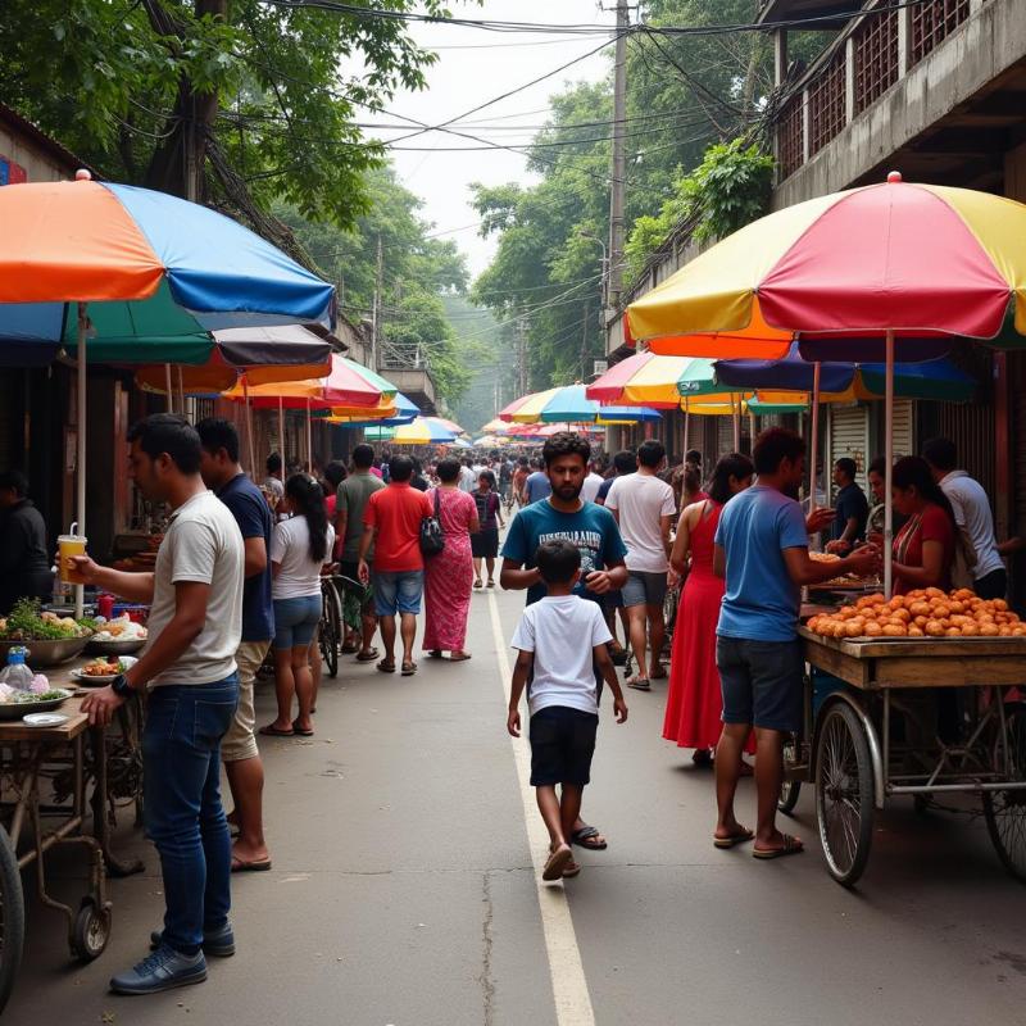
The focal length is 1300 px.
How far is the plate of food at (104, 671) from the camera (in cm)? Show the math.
Opposite edges: (74, 681), (136, 658)
True span: about 28.4 cm
Span in pixels = sqrt((136 - 74)^2 + (681 - 658)^2) = 66 px
Depth = focal length * true span / span in pixels = 1300 * 28.4 / 66 = 559.4 cm
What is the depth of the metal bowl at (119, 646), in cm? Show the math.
Opposite edges: (85, 648), (143, 647)
True span: about 27.2 cm
Span in pixels = sqrt((143 - 85)^2 + (648 - 647)^2) = 58 px
Depth = focal length * true span / span in pixels = 1300 * 27.2 / 58 = 609.7 cm
